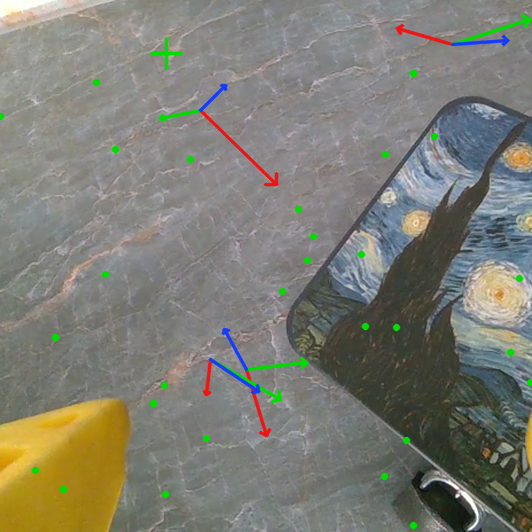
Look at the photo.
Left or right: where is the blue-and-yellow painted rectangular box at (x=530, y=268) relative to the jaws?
right
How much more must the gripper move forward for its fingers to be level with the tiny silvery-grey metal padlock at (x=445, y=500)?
5.0 cm
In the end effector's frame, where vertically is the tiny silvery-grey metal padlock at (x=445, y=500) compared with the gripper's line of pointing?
down by 9.7 cm
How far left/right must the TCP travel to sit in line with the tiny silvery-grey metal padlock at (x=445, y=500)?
right by 4.7 cm
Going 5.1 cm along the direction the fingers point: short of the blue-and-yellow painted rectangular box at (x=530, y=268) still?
yes
